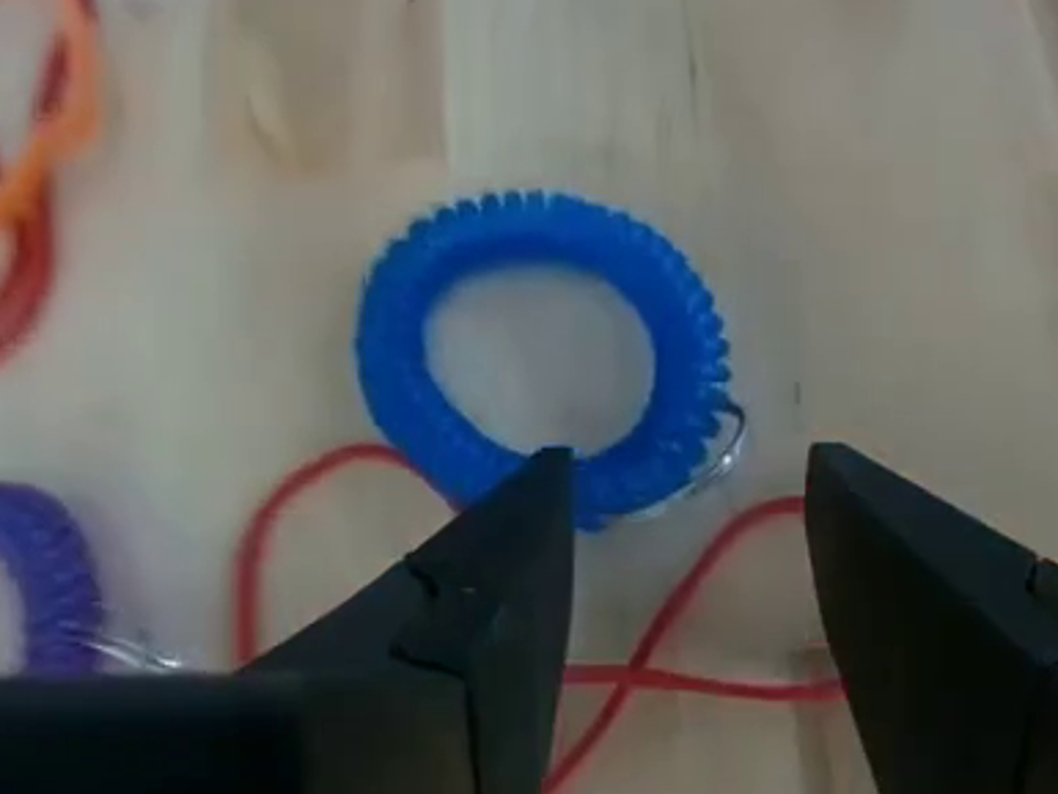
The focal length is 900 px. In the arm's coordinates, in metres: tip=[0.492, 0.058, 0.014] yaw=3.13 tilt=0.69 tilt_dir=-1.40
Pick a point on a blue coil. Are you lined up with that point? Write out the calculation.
Blue coil: pixel (485, 234)
Going straight down, the gripper lands at: (717, 516)
Gap right in the picture ≈ -0.032 m
Gap up in the picture ≈ 0.042 m
Picture right, in the arm's axes = (cos(yaw), sin(yaw)) = (cos(3.13), sin(3.13)) = (-1.000, 0.012)
Picture up, in the arm's axes = (-sin(yaw), cos(yaw)) = (-0.012, -1.000)
Move = gap right * picture right + gap up * picture up = -0.032 * (-1.000, 0.012) + 0.042 * (-0.012, -1.000) = (0.031, -0.042) m
Goal = tip + move = (0.492, 0.058) + (0.031, -0.042) = (0.523, 0.016) m
Distance to move = sqrt(0.031^2 + (-0.042)^2) = 0.052 m
Lined up (within 0.02 m)? 0.052 >= 0.02, so no
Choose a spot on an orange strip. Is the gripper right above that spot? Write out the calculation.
Orange strip: pixel (64, 130)
Going straight down, the gripper lands at: (717, 516)
Gap right in the picture ≈ -0.109 m
Gap up in the picture ≈ 0.067 m
Picture right, in the arm's axes = (cos(yaw), sin(yaw)) = (cos(3.13), sin(3.13)) = (-1.000, 0.012)
Picture up, in the arm's axes = (-sin(yaw), cos(yaw)) = (-0.012, -1.000)
Move = gap right * picture right + gap up * picture up = -0.109 * (-1.000, 0.012) + 0.067 * (-0.012, -1.000) = (0.108, -0.068) m
Goal = tip + move = (0.492, 0.058) + (0.108, -0.068) = (0.600, -0.010) m
Distance to move = sqrt(0.108^2 + (-0.068)^2) = 0.128 m
Lined up (within 0.02 m)? 0.128 >= 0.02, so no
